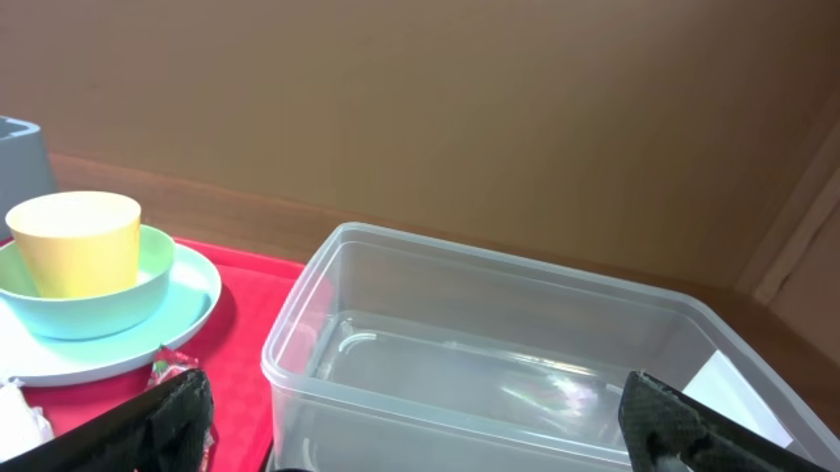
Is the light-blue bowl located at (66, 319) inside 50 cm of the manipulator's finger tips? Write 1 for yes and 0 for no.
1
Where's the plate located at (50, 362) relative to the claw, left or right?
From what I can see, left.
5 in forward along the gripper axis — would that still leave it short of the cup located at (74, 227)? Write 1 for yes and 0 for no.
1
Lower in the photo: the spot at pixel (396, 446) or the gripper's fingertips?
The spot at pixel (396, 446) is lower in the photo.
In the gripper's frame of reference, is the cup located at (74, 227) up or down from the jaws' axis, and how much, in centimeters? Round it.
For the arm to point straight at the cup located at (74, 227), its up/down shift in the gripper's frame is 5 cm down.
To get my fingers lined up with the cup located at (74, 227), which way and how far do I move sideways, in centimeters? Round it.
Should be 24 cm to the left.
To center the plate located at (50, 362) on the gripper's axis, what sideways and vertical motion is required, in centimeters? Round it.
In the tool frame, pointing the fingers straight at the plate located at (50, 362) calls for a shift of 25 cm to the left and 13 cm down.
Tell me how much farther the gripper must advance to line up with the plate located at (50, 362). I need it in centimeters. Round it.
15 cm along the approach axis.
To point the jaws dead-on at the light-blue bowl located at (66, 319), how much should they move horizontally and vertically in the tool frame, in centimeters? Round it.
It's 25 cm to the left and 11 cm down in the gripper's frame.
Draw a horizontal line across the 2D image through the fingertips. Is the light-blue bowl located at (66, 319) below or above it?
The light-blue bowl located at (66, 319) appears above the fingertips in the 2D image.
